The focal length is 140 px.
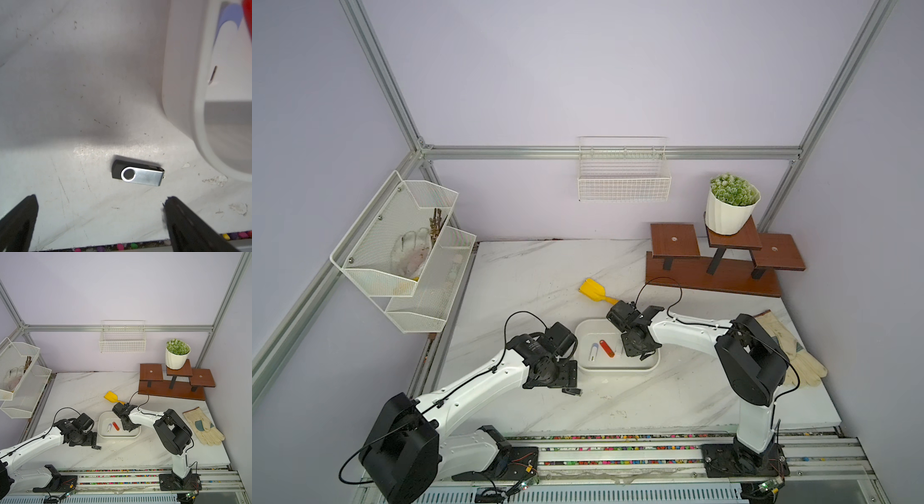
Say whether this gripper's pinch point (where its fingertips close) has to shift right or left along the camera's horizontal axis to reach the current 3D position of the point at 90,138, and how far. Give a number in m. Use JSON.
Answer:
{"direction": "left", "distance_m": 0.022}

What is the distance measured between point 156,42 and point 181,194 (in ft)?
0.518

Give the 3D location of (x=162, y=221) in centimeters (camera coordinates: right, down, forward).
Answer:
(4.3, 11.1, 18.6)

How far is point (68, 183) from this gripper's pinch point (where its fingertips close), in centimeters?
7.0

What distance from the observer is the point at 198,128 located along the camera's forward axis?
3.26 inches

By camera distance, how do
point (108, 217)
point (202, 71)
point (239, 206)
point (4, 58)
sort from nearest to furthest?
point (202, 71)
point (4, 58)
point (108, 217)
point (239, 206)

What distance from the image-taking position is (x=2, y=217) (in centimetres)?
13.8

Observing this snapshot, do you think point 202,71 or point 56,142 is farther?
point 56,142

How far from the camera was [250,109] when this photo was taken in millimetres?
165

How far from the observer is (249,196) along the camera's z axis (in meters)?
0.203

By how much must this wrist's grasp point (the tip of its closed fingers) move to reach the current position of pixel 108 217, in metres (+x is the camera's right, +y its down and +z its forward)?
(-0.006, 0.052, 0.073)

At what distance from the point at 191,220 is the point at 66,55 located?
0.137 metres

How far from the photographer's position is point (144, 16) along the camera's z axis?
12.1 cm

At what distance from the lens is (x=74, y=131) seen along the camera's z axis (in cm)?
13.3

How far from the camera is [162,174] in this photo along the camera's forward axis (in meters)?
0.156

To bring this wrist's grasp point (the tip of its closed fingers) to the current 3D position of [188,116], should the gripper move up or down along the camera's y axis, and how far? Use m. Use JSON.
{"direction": "up", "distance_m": 0.054}

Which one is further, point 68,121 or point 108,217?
point 108,217

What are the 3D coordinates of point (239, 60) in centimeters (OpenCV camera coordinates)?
(10.3, -5.7, 14.8)

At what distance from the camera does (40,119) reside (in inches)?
4.83

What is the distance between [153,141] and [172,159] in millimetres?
32

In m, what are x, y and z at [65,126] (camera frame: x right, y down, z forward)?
(-0.059, 0.000, 0.129)

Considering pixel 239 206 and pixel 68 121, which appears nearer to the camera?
pixel 68 121

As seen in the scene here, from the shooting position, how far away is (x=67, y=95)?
12.3 centimetres

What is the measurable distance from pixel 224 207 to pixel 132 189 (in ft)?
0.402

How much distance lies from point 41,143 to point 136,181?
103 millimetres

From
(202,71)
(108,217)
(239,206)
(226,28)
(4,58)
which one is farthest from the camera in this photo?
(239,206)

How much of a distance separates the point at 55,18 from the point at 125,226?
0.216 m
